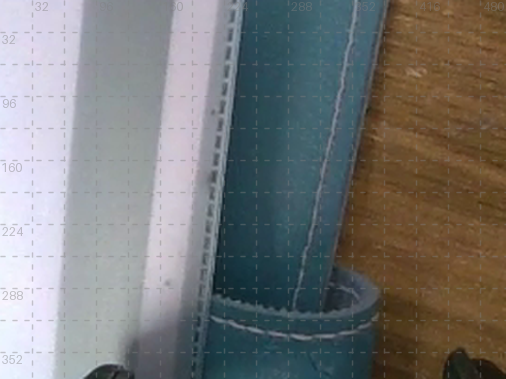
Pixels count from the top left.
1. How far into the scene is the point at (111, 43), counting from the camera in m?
0.091 m
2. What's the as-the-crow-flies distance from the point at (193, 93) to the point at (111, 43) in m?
0.013 m
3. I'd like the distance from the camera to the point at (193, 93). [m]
0.088 m
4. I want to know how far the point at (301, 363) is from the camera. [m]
0.090 m
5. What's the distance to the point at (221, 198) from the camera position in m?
0.093 m
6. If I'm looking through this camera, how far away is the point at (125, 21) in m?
0.090 m
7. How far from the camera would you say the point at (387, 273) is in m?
0.098 m
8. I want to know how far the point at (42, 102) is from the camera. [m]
0.096 m
